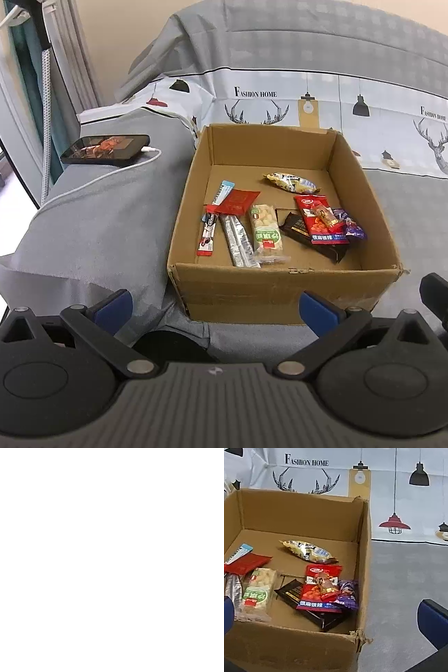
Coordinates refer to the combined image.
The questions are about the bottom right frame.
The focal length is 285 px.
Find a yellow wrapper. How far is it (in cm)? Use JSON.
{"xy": [308, 551], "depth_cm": 55.2}
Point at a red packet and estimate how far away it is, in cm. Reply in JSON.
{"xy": [319, 587], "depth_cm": 45.2}
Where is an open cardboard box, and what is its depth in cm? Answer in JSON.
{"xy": [290, 651], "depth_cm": 30.6}
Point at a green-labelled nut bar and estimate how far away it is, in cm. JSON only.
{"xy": [257, 594], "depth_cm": 43.2}
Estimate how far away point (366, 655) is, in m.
0.410
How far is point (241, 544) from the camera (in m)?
0.590
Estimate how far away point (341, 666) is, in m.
0.310
